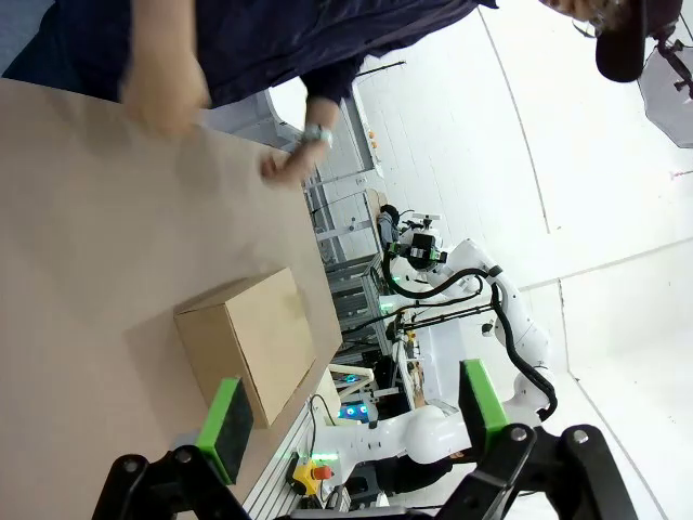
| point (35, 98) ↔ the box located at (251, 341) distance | 40.5 cm |
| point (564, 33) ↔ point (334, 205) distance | 341.5 cm |
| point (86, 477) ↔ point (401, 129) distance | 426.3 cm |
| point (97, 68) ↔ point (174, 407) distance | 50.2 cm |
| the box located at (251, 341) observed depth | 50.3 cm |
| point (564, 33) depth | 346.4 cm |
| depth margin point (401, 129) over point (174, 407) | 366.3 cm |
